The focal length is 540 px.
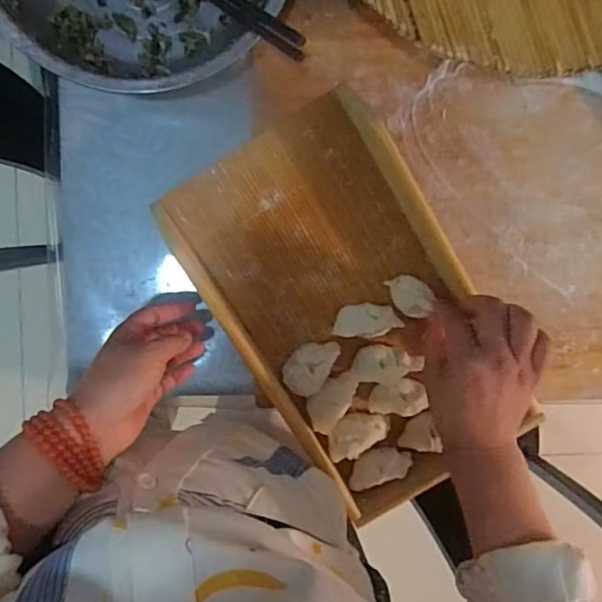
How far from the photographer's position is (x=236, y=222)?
47.3 centimetres

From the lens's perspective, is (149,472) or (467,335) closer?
(149,472)

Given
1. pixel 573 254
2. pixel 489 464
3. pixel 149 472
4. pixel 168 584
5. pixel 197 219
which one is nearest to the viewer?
pixel 168 584

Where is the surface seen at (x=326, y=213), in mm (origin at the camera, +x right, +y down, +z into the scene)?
(23, -79, 480)

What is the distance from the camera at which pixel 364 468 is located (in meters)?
0.53

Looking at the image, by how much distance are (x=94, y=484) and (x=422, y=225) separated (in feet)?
1.05

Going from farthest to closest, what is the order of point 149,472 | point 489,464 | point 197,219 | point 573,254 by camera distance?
point 573,254, point 197,219, point 489,464, point 149,472

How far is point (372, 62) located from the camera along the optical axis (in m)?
0.49

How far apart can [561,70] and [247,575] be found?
1.388 feet

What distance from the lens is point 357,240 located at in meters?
0.49

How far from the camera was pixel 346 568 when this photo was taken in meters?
0.39

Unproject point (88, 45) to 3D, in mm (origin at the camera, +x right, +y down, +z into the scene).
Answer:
(-193, -232, 462)

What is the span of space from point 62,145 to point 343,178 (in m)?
0.27

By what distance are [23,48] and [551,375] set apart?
556mm

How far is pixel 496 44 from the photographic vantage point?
1.372ft

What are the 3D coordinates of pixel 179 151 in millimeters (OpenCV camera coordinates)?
(-118, -145, 506)

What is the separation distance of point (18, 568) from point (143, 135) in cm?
36.2

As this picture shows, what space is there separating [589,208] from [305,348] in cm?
30.8

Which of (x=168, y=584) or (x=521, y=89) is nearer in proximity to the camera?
(x=168, y=584)

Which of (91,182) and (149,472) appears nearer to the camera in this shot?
(149,472)

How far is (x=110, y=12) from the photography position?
0.47m

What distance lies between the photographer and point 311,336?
503 millimetres

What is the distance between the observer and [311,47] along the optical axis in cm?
48.1
